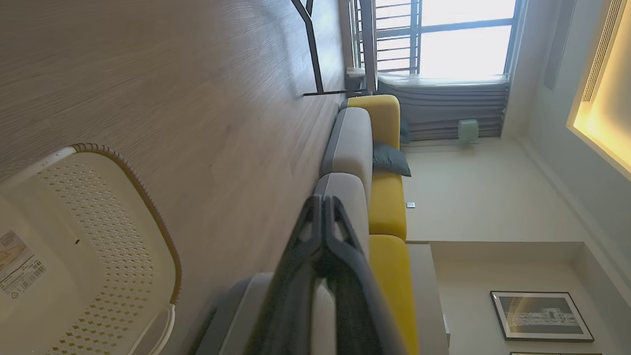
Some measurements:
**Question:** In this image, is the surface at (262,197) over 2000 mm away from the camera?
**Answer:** No.

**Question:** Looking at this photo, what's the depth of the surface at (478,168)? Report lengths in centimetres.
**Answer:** That's 330.9 cm.

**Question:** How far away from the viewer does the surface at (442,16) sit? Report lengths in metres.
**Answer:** Approximately 3.299 m.

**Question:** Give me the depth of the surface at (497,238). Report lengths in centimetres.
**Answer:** It's roughly 246.3 cm from the lens.

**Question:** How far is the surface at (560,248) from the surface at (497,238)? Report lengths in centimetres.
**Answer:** Best guess: 57.8 cm.

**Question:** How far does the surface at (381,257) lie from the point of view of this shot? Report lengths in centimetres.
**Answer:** Estimated at 203.2 cm.

